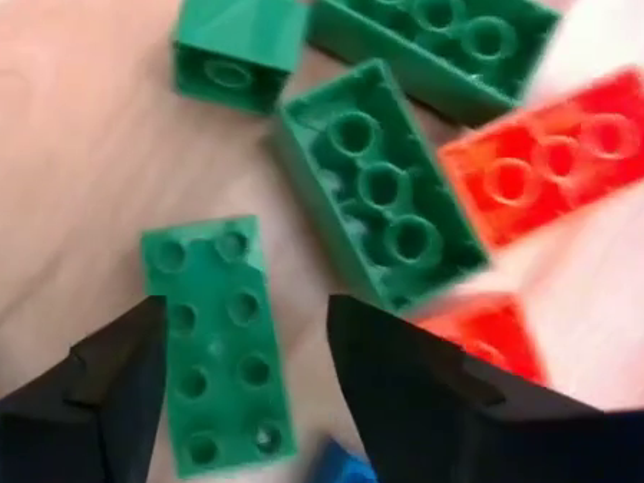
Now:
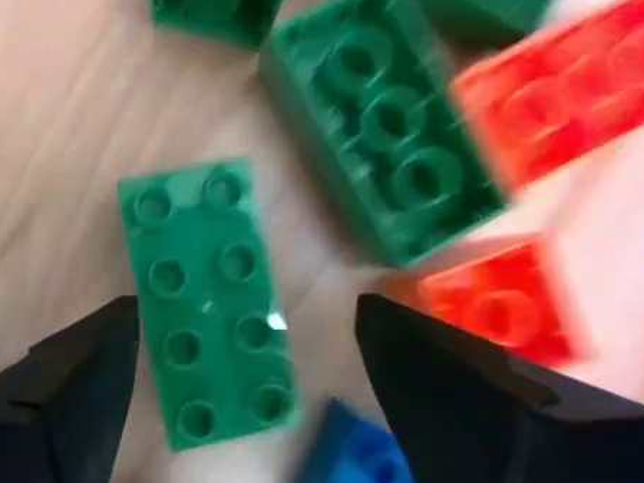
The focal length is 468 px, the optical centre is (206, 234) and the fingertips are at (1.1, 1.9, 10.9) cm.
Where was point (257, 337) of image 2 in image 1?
[257, 376]
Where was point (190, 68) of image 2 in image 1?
[206, 131]
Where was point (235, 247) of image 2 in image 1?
[241, 294]
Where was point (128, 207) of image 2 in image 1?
[148, 255]
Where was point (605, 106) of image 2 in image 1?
[576, 178]
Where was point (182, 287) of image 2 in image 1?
[193, 327]
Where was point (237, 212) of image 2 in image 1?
[244, 264]
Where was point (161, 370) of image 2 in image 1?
[172, 402]
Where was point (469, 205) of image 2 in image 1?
[451, 261]
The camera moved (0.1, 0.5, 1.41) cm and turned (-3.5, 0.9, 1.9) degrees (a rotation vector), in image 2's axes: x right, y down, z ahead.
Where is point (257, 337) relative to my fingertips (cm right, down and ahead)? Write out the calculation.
In image 1: (257, 376)
Lens distortion: small
Without the rotation = (257, 376) rotated by (3.5, -0.9, -1.9) degrees = (253, 344)
Disparity in y = 344 - 337 = 7 px, too small to triangulate
Estimated depth ≈ 10.3 cm
Right of the camera = (x - centre x) * depth / focal length = (257 - 206) * 10.3 / 468 = 1.1 cm
Down from the camera = (y - centre y) * depth / focal length = (337 - 234) * 10.3 / 468 = 2.3 cm
Offset = (right, down, depth) - fingertips = (1.1, 2.3, 10.3) - (1.1, 1.9, 10.9) = (0.0, 0.4, -0.6) cm
Between the fingers? yes
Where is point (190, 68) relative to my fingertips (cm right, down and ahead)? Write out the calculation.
In image 1: (206, 131)
Lens distortion: small
Without the rotation = (206, 131) rotated by (3.5, -0.9, -1.9) degrees = (195, 101)
Disparity in y = 101 - 68 = 33 px
Pixels from centre = 101 - 234 = -133 px
Depth = (focal length * move down - pixels from centre * move ahead) / disparity = (468 * 0.5 - (-133) * 1.41) / 33 = (234 - (-187.53)) / 33 = 421.53 / 33 = 12.8 cm
Right of the camera = (x - centre x) * depth / focal length = (190 - 206) * 12.8 / 468 = -0.4 cm
Down from the camera = (y - centre y) * depth / focal length = (68 - 234) * 12.8 / 468 = -4.5 cm
Offset = (right, down, depth) - fingertips = (-0.4, -4.5, 12.8) - (1.1, 1.9, 10.9) = (-1.5, -6.4, 1.9) cm
Between the fingers? no
